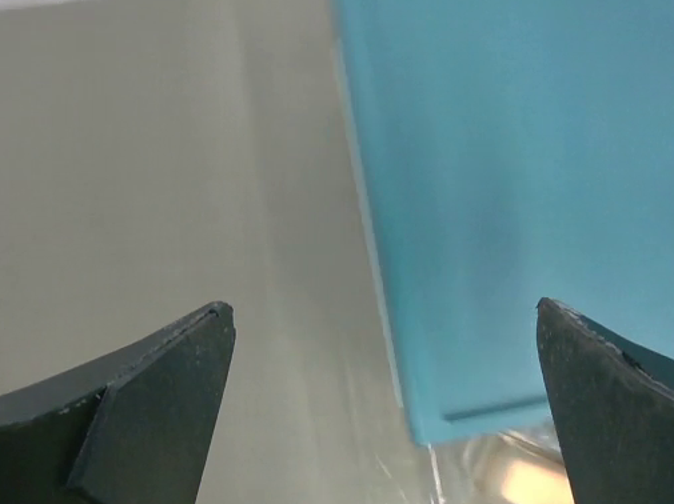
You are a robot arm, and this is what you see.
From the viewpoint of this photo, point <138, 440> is 10 centimeters away.
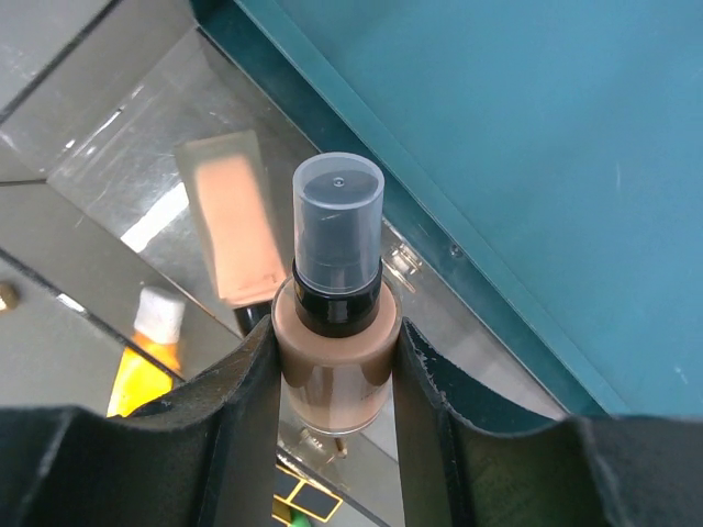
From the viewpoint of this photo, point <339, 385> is 12 centimeters away.
